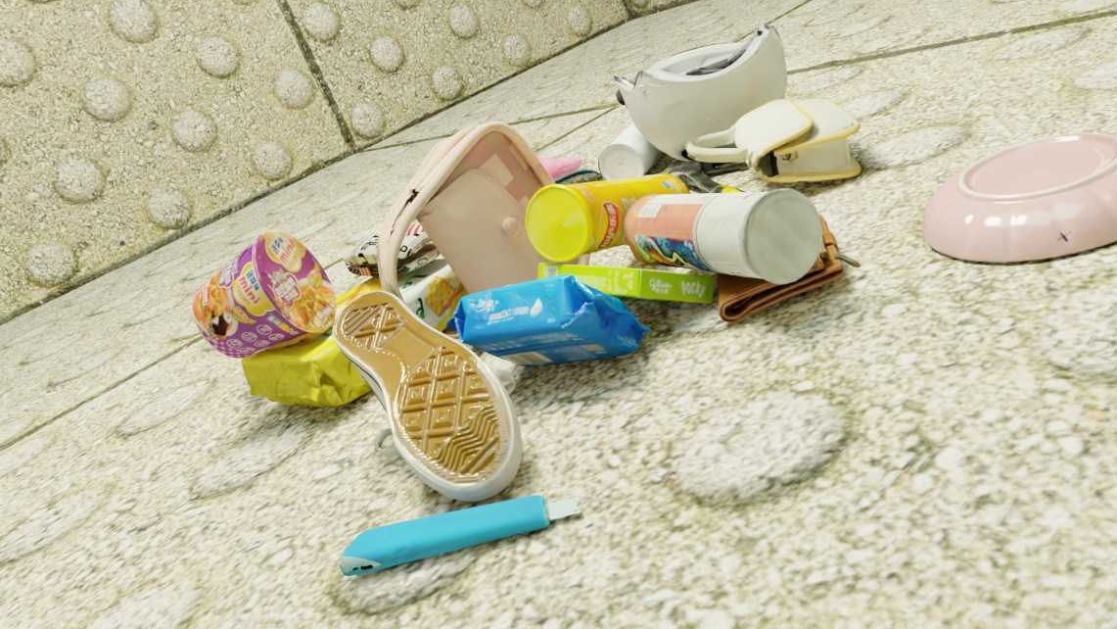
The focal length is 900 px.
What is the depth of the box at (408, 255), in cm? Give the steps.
Edges: (343, 260), (434, 245)
Physical size across the line of sight ~ 10.4 cm
Apparent size = sqrt((434 - 343)**2 + (260 - 245)**2) = 92 px
Depth = focal length * physical size / apparent size = 900 * 10.4 / 92 = 101.7 cm
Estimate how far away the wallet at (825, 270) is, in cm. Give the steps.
Edges: (719, 310), (837, 246)
Physical size across the line of sight ~ 11.6 cm
Apparent size = sqrt((837 - 719)**2 + (310 - 246)**2) = 134 px
Depth = focal length * physical size / apparent size = 900 * 11.6 / 134 = 77.9 cm
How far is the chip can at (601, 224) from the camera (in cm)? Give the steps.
Edges: (526, 206), (688, 192)
Physical size across the line of sight ~ 16.4 cm
Apparent size = sqrt((688 - 526)**2 + (206 - 192)**2) = 163 px
Depth = focal length * physical size / apparent size = 900 * 16.4 / 163 = 90.6 cm
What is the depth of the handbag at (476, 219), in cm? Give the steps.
Edges: (378, 256), (542, 257)
Physical size across the line of sight ~ 16.5 cm
Apparent size = sqrt((542 - 378)**2 + (257 - 256)**2) = 164 px
Depth = focal length * physical size / apparent size = 900 * 16.5 / 164 = 90.5 cm
